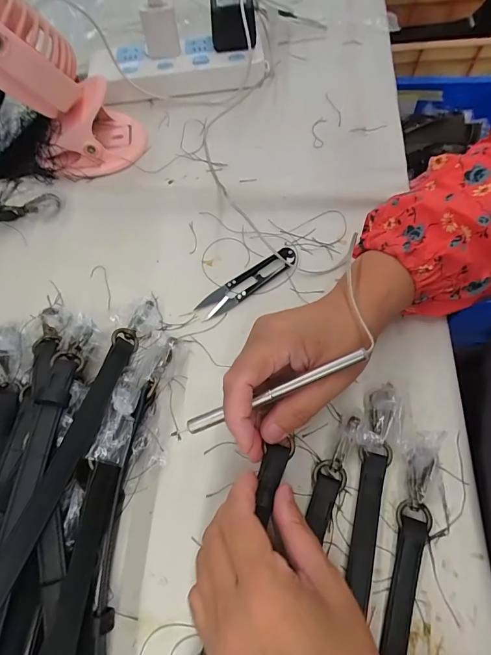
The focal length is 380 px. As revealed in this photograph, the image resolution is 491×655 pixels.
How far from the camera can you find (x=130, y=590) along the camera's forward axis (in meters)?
0.254

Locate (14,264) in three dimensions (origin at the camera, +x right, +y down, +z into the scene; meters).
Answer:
(-0.223, -0.061, 0.366)

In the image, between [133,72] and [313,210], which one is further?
[133,72]

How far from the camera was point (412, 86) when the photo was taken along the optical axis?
0.869 m

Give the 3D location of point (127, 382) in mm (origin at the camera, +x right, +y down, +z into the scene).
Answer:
(-92, 43, 296)

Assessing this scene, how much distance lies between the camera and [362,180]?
0.384 metres

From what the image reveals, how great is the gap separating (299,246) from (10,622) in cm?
34.0

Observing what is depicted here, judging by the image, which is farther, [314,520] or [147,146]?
[147,146]

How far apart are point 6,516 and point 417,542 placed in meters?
0.259

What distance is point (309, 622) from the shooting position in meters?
0.177

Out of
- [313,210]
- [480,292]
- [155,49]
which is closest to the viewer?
[480,292]

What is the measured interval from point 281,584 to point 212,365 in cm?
16.8

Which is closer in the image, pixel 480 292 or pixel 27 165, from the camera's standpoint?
pixel 480 292

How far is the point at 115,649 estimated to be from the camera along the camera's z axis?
24.0 centimetres

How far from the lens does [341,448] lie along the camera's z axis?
0.892ft

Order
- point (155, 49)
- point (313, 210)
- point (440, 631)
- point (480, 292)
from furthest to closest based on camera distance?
point (155, 49) > point (313, 210) > point (480, 292) > point (440, 631)

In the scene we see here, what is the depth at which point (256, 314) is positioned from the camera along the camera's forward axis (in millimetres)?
333

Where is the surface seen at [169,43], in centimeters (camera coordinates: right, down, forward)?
(-8.5, -31.5, 42.1)

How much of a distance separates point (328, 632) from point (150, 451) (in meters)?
0.162

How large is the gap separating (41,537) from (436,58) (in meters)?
1.221

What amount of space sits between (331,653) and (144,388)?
0.191 m

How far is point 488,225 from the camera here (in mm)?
269

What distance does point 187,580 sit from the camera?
0.256 metres
